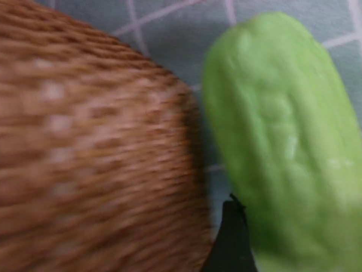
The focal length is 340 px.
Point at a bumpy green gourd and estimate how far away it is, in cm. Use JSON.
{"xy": [285, 143], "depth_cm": 10.6}
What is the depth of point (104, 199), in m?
0.095
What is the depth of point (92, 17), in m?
0.191
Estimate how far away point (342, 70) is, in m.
0.148
